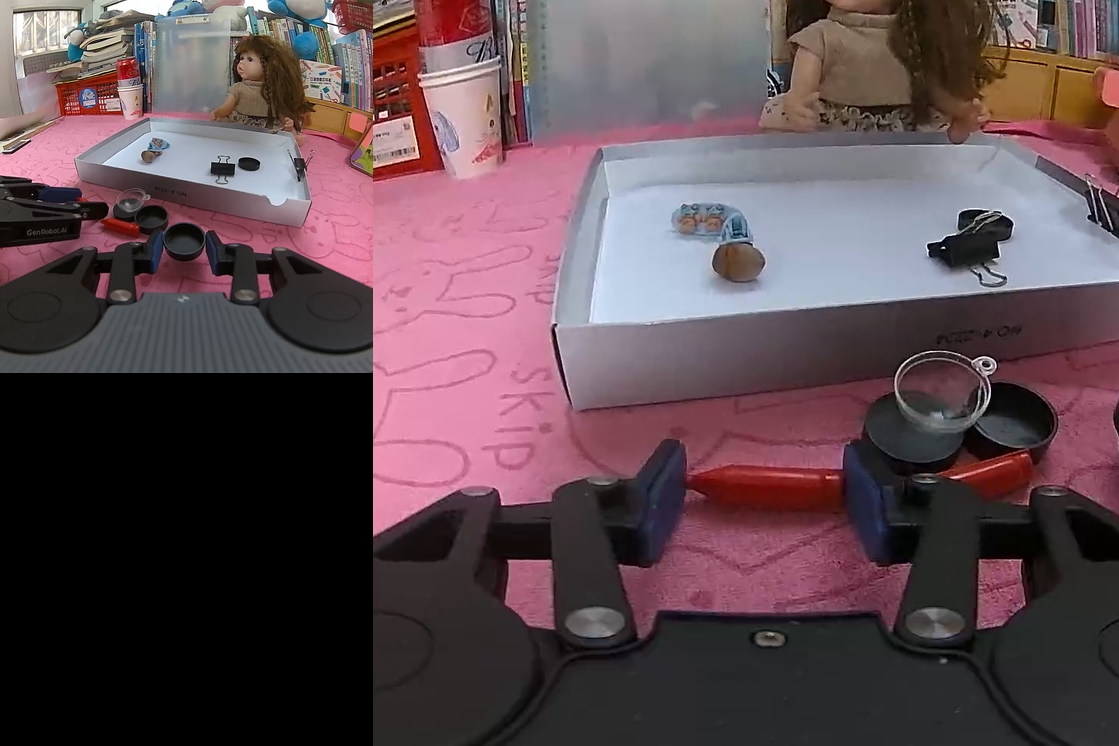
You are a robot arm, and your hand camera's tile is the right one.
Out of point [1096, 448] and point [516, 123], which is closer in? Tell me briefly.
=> Going with point [1096, 448].
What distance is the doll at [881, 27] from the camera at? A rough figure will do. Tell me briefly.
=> Around 0.40 metres.
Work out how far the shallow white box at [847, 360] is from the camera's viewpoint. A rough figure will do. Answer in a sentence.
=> That's 0.20 metres.
